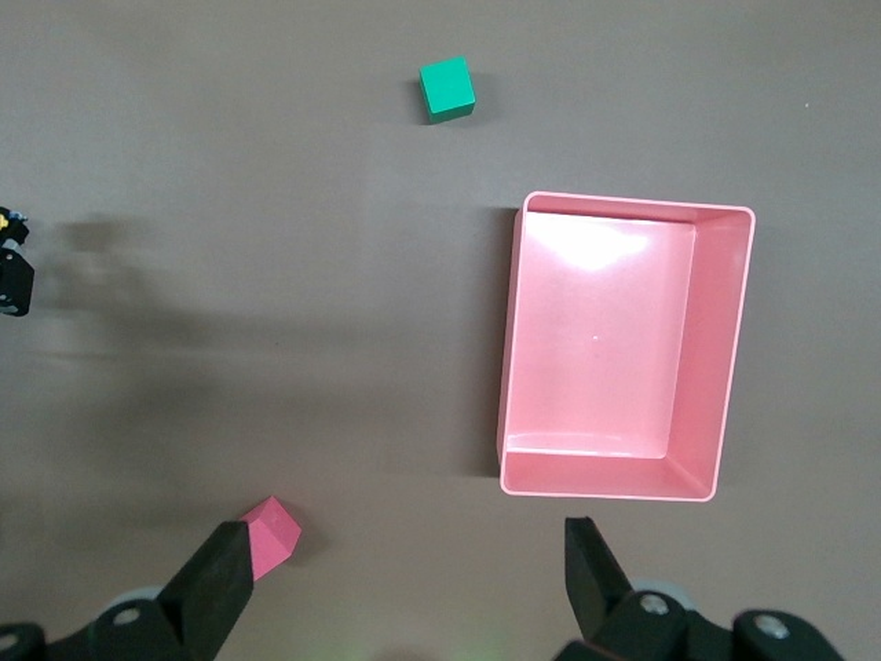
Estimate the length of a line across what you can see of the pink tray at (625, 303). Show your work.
Physical span ≈ 33.2 cm
Edges: (612, 496), (636, 199)
Span in the image = √((636 − 612)² + (496 − 199)²) = 298 px
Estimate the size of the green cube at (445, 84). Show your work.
Physical span ≈ 5.6 cm
Edges: (440, 63), (454, 117)
Span in the image = √((454 − 440)² + (117 − 63)²) = 56 px
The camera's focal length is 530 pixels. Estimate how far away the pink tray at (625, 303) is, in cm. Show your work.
Depth = focal length × physical span ÷ span in the image = 530 × 33.2 ÷ 298 = 59.0 cm
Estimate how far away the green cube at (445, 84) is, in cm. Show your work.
Depth = focal length × physical span ÷ span in the image = 530 × 5.6 ÷ 56 = 53.0 cm
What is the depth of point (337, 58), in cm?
59.7
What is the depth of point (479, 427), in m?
0.669
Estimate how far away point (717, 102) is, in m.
0.616
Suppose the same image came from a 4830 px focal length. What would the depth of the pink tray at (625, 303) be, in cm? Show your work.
Depth = focal length × physical span ÷ span in the image = 4830 × 33.2 ÷ 298 = 538.1 cm
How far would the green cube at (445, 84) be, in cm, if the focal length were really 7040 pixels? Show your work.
Depth = focal length × physical span ÷ span in the image = 7040 × 5.6 ÷ 56 = 704.0 cm
